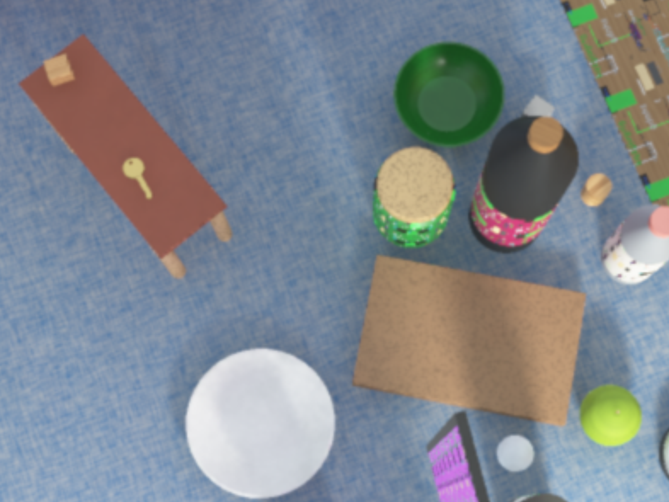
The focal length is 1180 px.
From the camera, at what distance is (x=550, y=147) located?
1096 mm

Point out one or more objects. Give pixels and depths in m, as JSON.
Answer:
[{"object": "box", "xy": [470, 341], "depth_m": 1.343}, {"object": "cylinder", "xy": [596, 189], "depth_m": 1.369}]

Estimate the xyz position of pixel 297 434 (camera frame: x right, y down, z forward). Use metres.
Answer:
(-0.043, 0.210, 1.345)

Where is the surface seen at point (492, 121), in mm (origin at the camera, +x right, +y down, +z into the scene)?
(185, -151, 1395)

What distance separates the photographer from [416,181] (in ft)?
4.221

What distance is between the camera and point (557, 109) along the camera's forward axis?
1.430m

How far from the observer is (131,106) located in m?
1.251

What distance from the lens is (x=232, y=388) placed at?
1356 millimetres

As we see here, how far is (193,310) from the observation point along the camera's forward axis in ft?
4.542

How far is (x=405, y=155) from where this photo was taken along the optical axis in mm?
1293

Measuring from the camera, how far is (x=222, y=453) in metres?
1.338
